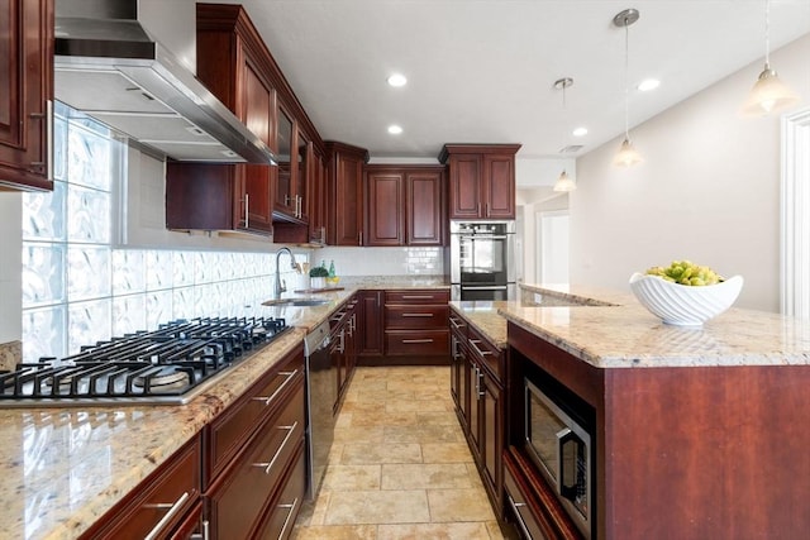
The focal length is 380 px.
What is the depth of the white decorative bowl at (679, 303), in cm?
114.6
